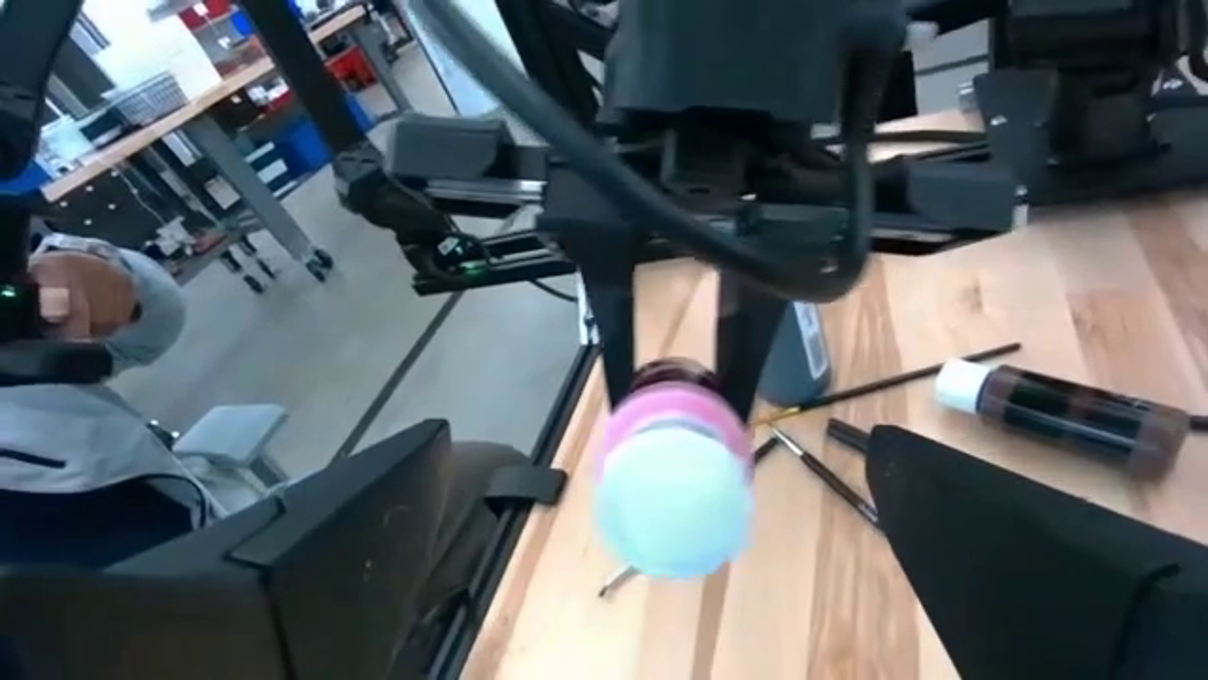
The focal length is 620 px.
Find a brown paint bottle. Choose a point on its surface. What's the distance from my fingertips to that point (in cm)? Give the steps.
Where the fingertips would meet: at (663, 446), depth: about 10.9 cm
Brown paint bottle: at (1101, 424), depth: about 27.7 cm
Forward = object depth - fingertip depth = 27.7 - 10.9 = 16.8 cm
Right of the fingertips: about 21.7 cm
Down from the fingertips: about 1.9 cm
Distance = sqrt(forward^2 + right^2 + down^2) = sqrt(16.8^2 + 21.7^2 + 1.9^2) = 27.5 cm
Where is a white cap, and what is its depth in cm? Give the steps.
Location: (963, 374)
Edge pixels: (953, 406), (968, 361)
Size in pixels = sqrt((968 - 953)^2 + (406 - 361)^2) = 47 px
Physical size: about 2.6 cm
Distance from the camera = focal length * physical size / size in pixels = 620 * 2.6 / 47 = 34.3 cm
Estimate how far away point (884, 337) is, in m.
0.405
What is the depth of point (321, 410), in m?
2.239
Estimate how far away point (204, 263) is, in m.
3.113
